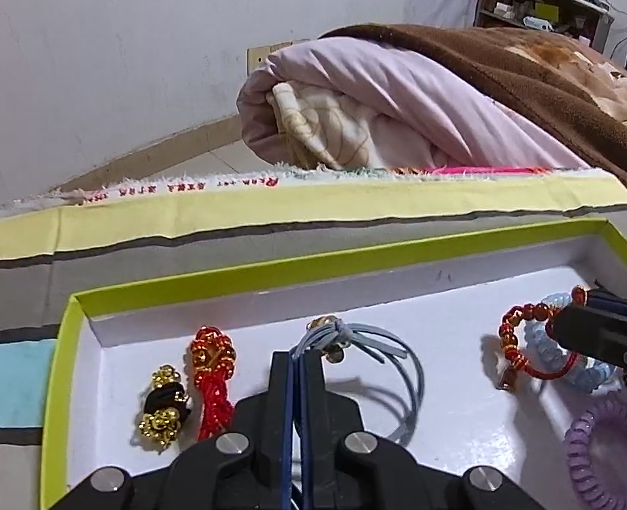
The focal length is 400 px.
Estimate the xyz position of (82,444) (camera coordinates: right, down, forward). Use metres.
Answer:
(-0.077, 0.064, 0.109)

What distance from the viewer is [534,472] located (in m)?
0.123

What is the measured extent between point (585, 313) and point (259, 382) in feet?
0.428

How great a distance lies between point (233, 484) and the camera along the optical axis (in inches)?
2.74

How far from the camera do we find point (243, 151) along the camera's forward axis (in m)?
1.261

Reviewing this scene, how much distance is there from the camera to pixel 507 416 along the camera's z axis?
0.141m

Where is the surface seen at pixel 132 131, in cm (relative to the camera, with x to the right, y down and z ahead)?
(-51.0, -35.1, 102.3)

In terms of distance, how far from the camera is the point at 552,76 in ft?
1.656

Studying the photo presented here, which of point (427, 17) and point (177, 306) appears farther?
point (427, 17)

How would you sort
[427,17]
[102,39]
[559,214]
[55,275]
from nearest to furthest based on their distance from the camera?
[55,275] < [559,214] < [102,39] < [427,17]

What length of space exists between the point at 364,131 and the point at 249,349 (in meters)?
0.360

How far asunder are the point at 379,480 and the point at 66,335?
114 millimetres

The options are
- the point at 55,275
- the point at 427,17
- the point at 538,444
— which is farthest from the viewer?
the point at 427,17

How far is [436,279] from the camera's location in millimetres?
181

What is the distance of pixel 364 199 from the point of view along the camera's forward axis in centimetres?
23.2

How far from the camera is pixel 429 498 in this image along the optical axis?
0.065 meters

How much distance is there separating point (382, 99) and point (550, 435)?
398 millimetres

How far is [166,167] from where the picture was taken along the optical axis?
1.159m

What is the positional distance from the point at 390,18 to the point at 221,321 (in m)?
1.679

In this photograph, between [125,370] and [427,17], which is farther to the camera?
[427,17]

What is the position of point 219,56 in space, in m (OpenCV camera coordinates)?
(-0.273, -0.591, 1.073)

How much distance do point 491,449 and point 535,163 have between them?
13.11 inches

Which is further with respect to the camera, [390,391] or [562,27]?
[562,27]
